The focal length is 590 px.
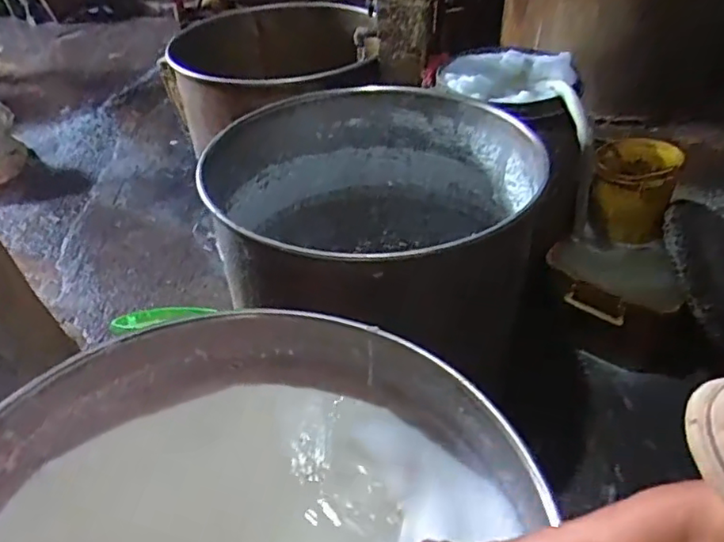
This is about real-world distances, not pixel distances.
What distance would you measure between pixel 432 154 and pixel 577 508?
992mm

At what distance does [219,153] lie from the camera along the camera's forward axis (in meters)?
1.515

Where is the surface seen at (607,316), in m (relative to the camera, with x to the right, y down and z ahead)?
(0.649, 0.122, 1.574)

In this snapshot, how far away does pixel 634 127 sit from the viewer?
8.049 ft

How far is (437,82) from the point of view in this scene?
1602mm

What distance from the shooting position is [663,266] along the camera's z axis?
5.221ft

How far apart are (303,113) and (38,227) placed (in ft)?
5.381

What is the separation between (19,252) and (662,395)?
240.0 centimetres

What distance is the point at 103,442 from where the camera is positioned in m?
0.908

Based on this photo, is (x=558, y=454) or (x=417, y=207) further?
(x=417, y=207)

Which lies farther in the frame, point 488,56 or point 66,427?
point 488,56

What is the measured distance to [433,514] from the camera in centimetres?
80.2

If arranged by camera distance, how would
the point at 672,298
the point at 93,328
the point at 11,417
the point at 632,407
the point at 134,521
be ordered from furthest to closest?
the point at 93,328 > the point at 632,407 > the point at 672,298 > the point at 134,521 > the point at 11,417

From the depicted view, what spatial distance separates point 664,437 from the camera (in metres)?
1.598

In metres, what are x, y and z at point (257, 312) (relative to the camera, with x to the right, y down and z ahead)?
(-0.163, 0.064, 0.908)

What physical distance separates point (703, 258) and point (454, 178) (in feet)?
2.213

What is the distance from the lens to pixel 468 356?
1.718 m

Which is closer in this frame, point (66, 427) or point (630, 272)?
point (66, 427)

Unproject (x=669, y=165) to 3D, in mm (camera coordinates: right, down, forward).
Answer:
(843, -288, 1642)

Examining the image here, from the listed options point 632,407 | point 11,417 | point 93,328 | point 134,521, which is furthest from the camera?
point 93,328

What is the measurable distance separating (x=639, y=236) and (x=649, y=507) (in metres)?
1.352

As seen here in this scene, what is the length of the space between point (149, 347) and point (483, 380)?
1.064m

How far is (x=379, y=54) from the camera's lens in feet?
5.628
